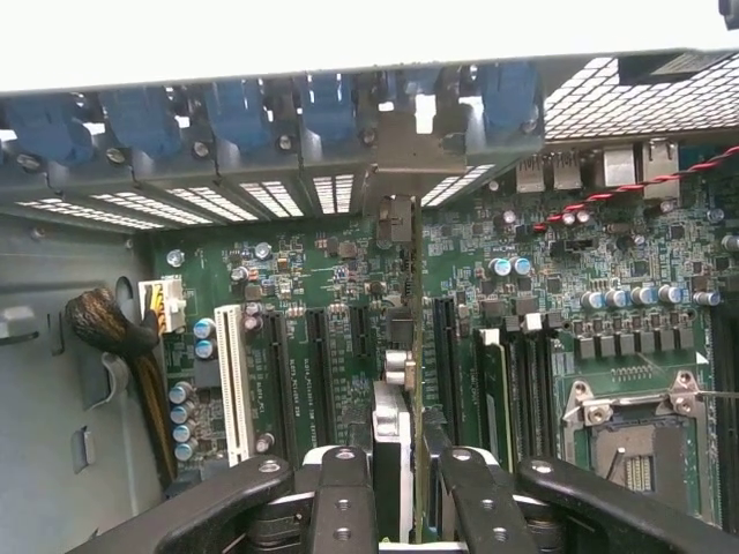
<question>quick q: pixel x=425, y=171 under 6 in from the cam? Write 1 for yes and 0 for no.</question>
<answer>1</answer>
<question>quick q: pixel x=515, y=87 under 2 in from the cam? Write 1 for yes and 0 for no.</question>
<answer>0</answer>
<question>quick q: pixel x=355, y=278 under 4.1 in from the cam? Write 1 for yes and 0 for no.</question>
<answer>0</answer>
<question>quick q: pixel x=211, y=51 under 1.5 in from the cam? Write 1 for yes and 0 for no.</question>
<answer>0</answer>
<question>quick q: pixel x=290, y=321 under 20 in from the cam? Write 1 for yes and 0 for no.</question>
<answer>1</answer>
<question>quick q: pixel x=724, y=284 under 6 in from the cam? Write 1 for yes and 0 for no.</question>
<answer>0</answer>
